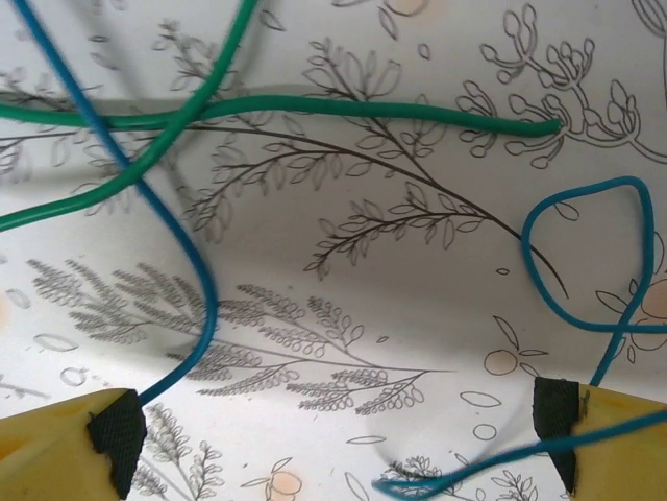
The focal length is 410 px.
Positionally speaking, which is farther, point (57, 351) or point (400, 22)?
point (57, 351)

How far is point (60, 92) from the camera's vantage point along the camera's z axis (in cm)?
9.0

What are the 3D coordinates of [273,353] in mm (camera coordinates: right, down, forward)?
(-17, 27, 108)

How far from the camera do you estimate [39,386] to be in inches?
4.55

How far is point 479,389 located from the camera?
10.9 cm

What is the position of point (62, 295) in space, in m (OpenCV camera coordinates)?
(-0.072, 0.012, 0.106)

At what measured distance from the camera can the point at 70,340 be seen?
4.34 inches

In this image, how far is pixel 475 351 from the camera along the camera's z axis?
4.14 inches

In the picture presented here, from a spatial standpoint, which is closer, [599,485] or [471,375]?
[599,485]

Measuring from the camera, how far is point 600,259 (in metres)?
0.096

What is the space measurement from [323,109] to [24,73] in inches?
2.62

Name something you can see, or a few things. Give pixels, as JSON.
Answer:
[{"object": "blue cable", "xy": [210, 288]}, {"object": "green cable", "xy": [365, 104]}]

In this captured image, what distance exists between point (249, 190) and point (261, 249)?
0.015m

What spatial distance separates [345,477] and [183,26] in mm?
125

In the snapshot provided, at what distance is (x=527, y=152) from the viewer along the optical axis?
8.9 centimetres

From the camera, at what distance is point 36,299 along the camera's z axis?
0.350ft

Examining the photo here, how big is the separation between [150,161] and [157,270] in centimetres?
2.8
